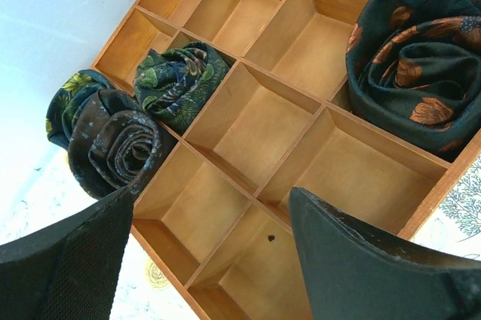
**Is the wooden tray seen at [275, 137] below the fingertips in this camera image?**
No.

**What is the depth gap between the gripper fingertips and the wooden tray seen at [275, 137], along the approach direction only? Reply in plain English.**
Estimated 11.3 centimeters.

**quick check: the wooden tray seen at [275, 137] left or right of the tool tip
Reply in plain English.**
Hmm, right.

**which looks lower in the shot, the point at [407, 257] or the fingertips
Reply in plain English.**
The point at [407, 257] is lower in the shot.

